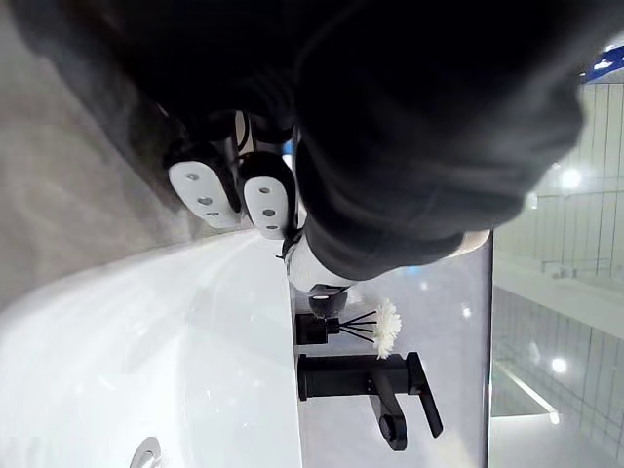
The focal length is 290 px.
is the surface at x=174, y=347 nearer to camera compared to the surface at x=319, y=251 Nope
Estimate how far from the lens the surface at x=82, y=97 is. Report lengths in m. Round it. 0.08
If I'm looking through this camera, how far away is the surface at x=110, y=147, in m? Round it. 0.09
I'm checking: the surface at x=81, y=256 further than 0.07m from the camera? Yep
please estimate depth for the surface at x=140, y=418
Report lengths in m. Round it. 0.20
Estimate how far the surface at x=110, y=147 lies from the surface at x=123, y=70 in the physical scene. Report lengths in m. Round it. 0.02
